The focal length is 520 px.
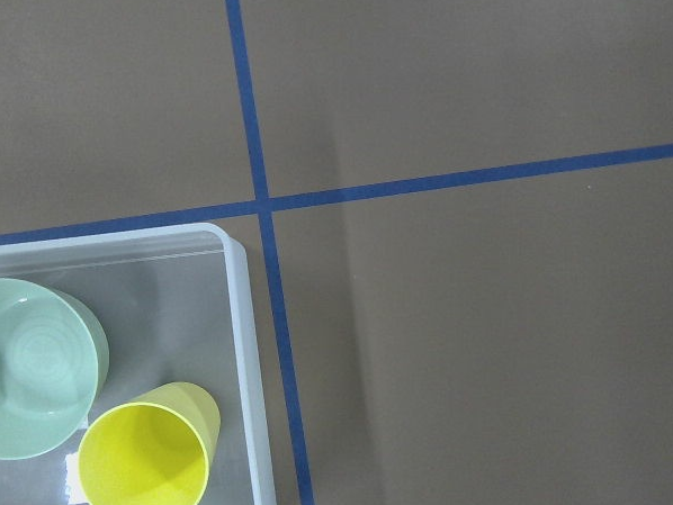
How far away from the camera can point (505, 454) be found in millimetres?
382

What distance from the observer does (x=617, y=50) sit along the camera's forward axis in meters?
0.379

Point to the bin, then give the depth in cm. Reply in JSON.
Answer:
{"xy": [248, 357], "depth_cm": 30.7}

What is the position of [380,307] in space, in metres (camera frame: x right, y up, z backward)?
(0.032, -0.040, -0.380)

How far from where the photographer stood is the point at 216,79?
376 mm

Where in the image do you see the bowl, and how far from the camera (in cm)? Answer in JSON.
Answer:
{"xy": [33, 368], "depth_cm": 37.7}

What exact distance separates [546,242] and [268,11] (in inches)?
10.23

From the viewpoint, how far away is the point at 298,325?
379mm

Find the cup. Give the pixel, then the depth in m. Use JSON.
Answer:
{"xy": [147, 465], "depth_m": 0.353}

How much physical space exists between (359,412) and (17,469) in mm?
254

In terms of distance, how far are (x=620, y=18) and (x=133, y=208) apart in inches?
14.88

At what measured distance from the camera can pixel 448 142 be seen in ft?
1.242

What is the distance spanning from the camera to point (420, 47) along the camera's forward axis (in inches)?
14.85

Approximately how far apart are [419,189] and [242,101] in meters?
0.141

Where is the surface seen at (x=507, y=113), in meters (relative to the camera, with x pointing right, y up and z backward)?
(0.123, 0.101, -0.379)

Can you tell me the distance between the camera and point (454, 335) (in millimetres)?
380

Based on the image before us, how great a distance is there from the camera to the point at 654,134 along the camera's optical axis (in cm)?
38.1
